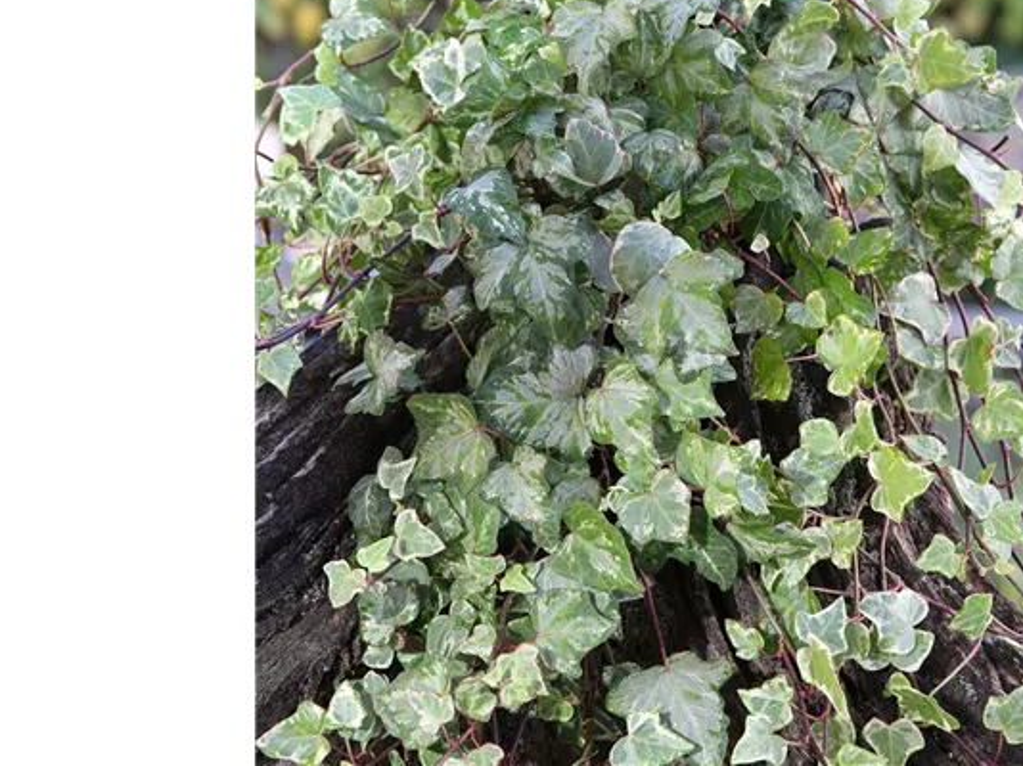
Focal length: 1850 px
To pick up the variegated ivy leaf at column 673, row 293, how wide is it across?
Just about 5.6 centimetres.
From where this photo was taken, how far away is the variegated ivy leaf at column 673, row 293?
Roughly 76.5 centimetres.
